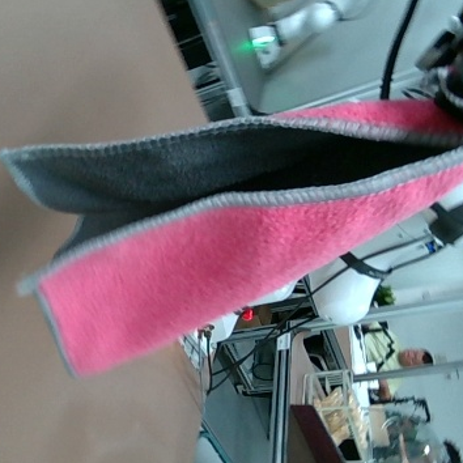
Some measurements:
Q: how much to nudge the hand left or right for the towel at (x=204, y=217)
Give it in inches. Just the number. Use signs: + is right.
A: 1.0
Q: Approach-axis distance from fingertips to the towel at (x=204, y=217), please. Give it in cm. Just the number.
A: 8.7
